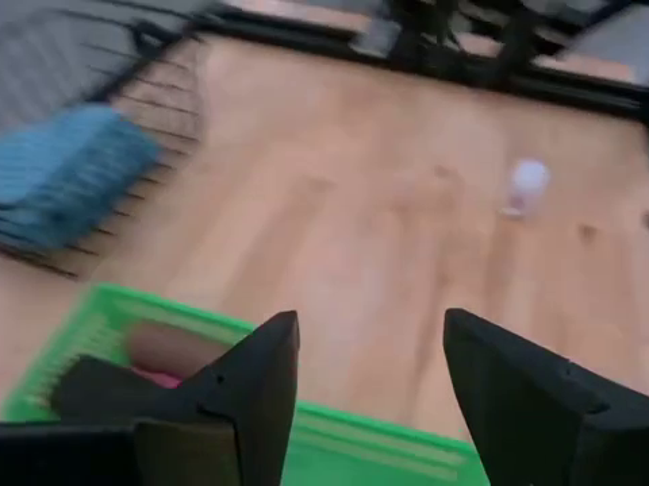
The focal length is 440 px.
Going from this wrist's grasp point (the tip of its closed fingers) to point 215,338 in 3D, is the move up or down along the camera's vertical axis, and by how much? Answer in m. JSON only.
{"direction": "down", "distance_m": 0.053}

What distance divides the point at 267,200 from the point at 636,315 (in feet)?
1.291

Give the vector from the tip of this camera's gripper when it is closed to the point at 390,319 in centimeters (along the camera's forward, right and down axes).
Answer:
(29.4, 4.9, 5.0)

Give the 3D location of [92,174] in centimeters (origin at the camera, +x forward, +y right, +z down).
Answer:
(43.3, -22.8, -6.7)

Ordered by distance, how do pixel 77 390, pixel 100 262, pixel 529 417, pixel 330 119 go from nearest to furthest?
pixel 529 417, pixel 77 390, pixel 100 262, pixel 330 119

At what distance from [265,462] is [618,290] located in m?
0.472

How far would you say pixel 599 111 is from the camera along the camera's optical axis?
25.13 inches

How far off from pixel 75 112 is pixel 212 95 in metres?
0.198

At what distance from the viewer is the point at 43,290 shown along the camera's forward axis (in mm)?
409

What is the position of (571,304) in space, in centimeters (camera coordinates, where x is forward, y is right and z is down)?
(41.9, 24.0, 6.0)

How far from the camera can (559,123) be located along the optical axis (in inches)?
24.44

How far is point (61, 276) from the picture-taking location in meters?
0.420

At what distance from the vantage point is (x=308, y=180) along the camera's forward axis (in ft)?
1.710

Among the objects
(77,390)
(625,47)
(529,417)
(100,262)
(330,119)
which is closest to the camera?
(529,417)

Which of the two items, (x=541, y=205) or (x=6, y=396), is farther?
(x=541, y=205)

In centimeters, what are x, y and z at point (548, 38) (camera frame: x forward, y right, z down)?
(42.5, 22.0, -20.1)

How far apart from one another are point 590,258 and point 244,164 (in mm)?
405

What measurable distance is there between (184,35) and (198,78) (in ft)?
0.448

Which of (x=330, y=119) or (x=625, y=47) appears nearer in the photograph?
(x=330, y=119)

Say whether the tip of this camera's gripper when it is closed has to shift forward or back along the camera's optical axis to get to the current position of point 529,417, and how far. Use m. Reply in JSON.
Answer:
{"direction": "back", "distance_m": 0.041}

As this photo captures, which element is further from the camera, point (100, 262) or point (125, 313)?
point (100, 262)

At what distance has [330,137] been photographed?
0.579 meters

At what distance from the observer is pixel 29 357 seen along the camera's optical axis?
0.367 m

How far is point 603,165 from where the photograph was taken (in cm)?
56.2

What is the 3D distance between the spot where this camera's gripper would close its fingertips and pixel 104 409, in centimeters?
23.8

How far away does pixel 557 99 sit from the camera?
25.47 inches

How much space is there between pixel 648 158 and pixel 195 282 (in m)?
0.600
